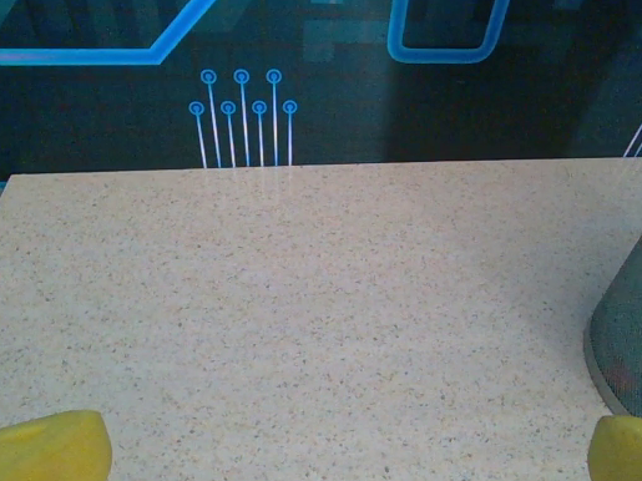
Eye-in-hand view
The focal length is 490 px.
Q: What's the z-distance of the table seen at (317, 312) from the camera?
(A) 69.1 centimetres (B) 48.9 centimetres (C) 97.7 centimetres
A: B
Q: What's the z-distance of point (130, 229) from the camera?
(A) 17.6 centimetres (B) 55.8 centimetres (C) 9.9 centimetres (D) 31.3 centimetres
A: B
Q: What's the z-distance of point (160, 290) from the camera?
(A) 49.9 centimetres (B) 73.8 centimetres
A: A
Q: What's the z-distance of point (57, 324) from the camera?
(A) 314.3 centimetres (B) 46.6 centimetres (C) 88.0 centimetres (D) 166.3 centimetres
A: B
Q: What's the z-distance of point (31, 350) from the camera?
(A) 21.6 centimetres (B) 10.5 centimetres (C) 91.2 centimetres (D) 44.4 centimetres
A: D
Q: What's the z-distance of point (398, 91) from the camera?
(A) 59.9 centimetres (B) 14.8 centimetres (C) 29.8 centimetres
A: A
